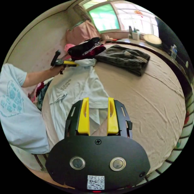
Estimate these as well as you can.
How much distance separates the camera from the spot at (109, 128)? Answer in a sentence.
Looking through the camera, the spot at (109, 128) is about 6.2 centimetres away.
For my depth test, please say which of the sheet at (145, 97) and the shirt at (81, 88) is the farther object. Answer in a sentence.
Seen from the camera, of the sheet at (145, 97) and the shirt at (81, 88) the further one is the shirt.
Depth reading at the jeans at (125, 58)? Answer in a sentence.
Seen from the camera, the jeans at (125, 58) lies at a depth of 24.9 centimetres.
Is the separation between the spot at (114, 54) and the camera under 70 centimetres? (Y/N)
Y
Please tell me the depth of the spot at (123, 57) as seen from the camera. Answer in a sentence.
Relative to the camera, the spot at (123, 57) sits at a depth of 26.9 centimetres.
